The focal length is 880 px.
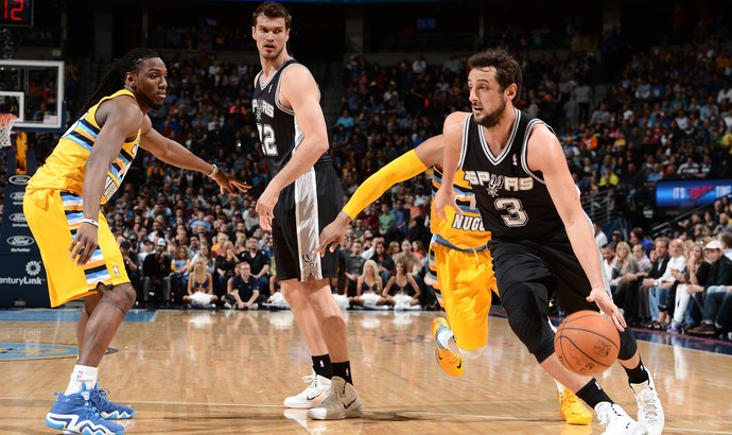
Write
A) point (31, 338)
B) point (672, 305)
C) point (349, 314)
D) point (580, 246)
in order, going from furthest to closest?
1. point (349, 314)
2. point (672, 305)
3. point (31, 338)
4. point (580, 246)

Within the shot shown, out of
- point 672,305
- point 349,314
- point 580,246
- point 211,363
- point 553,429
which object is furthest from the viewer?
point 349,314

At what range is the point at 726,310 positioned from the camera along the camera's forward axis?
386 inches

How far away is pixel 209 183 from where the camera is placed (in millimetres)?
19547

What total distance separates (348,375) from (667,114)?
15.7 meters

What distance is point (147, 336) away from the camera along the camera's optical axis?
9031 millimetres

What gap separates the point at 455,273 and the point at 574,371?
150 centimetres

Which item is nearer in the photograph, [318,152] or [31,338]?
[318,152]

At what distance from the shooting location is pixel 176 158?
204 inches

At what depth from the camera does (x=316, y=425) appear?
4492 mm

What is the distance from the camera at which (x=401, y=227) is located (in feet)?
54.3

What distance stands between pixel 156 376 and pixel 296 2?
19225 mm

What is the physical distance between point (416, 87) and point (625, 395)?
58.6 feet

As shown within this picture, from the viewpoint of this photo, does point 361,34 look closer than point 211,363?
No

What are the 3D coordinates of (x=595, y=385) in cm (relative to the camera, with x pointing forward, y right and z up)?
(404, 105, -77)

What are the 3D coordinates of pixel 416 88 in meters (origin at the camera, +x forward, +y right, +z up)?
(22.88, 1.31, 3.35)

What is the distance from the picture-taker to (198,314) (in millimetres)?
12633

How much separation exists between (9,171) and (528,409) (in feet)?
34.1

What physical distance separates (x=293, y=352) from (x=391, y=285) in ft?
21.7

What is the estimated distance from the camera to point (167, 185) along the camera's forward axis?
760 inches

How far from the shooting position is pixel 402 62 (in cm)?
2406

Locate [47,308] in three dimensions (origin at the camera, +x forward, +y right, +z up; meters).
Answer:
(13.17, -4.76, -1.36)
